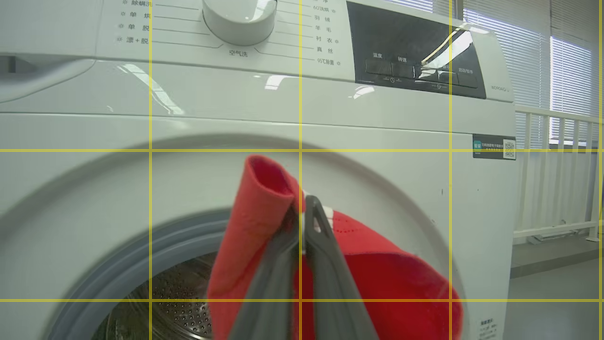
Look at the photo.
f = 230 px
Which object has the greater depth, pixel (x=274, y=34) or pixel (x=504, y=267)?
pixel (x=504, y=267)
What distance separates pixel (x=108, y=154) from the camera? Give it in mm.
161 mm
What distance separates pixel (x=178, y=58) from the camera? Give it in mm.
165 mm
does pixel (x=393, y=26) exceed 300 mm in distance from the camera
nope
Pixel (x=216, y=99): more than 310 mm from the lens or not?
nope
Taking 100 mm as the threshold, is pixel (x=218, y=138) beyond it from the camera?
yep
